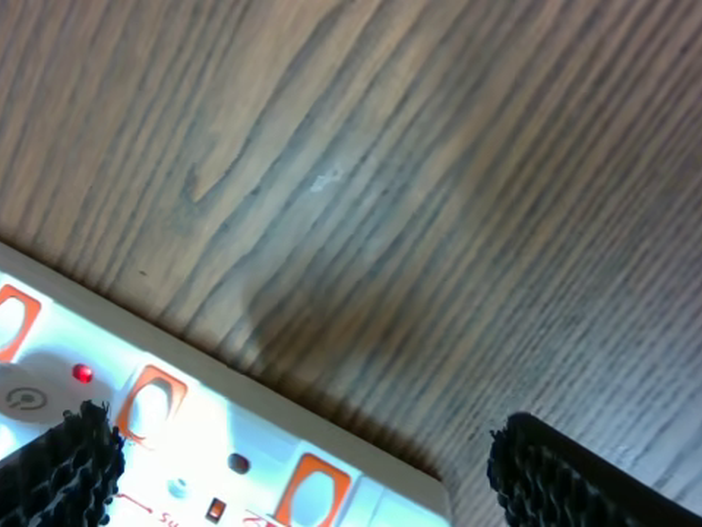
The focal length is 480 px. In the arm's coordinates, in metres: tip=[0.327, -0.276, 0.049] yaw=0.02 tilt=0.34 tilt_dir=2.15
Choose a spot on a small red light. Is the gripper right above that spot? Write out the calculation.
Small red light: pixel (81, 371)
Where the gripper would land: (348, 348)
Gap right in the picture ~ -0.078 m
Gap up in the picture ~ -0.004 m
Picture right, in the arm's axes = (cos(yaw), sin(yaw)) = (cos(0.02), sin(0.02)) = (1.000, 0.020)
Picture up, in the arm's axes = (-sin(yaw), cos(yaw)) = (-0.020, 1.000)
Move = gap right * picture right + gap up * picture up = -0.078 * (1.000, 0.020) + (-0.004) * (-0.020, 1.000) = (-0.078, -0.006) m
New position = tip + move = (0.327, -0.276) + (-0.078, -0.006) = (0.249, -0.282) m
Length of the move = sqrt((-0.078)**2 + (-0.006)**2) = 0.078 m
Lined up (within 0.02 m)? 0.078 >= 0.02, so no
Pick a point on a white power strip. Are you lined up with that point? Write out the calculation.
White power strip: pixel (240, 461)
Where the gripper would land: (348, 348)
Gap right in the picture ~ -0.028 m
Gap up in the picture ~ -0.027 m
Picture right, in the arm's axes = (cos(yaw), sin(yaw)) = (cos(0.02), sin(0.02)) = (1.000, 0.020)
Picture up, in the arm's axes = (-sin(yaw), cos(yaw)) = (-0.020, 1.000)
Move = gap right * picture right + gap up * picture up = -0.028 * (1.000, 0.020) + (-0.027) * (-0.020, 1.000) = (-0.027, -0.028) m
New position = tip + move = (0.327, -0.276) + (-0.027, -0.028) = (0.300, -0.304) m
Length of the move = sqrt((-0.027)**2 + (-0.028)**2) = 0.039 m
Lined up (within 0.02 m)? 0.039 >= 0.02, so no
